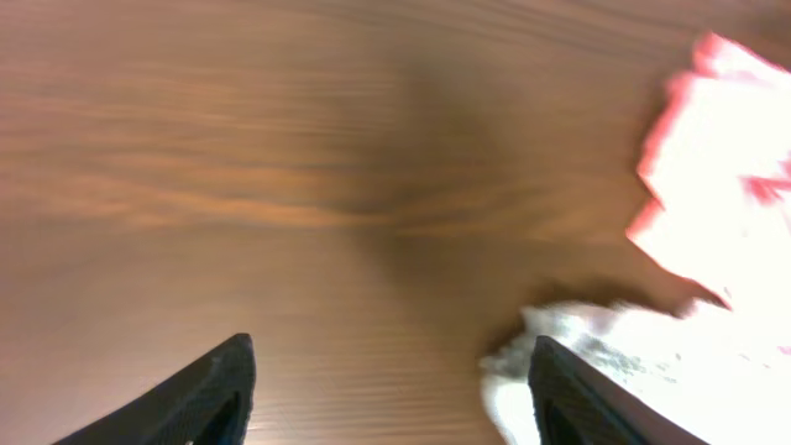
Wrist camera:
How much space is there between your fingertips and the pink fabric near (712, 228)? Roughly is fine.
=> approx. 397 mm
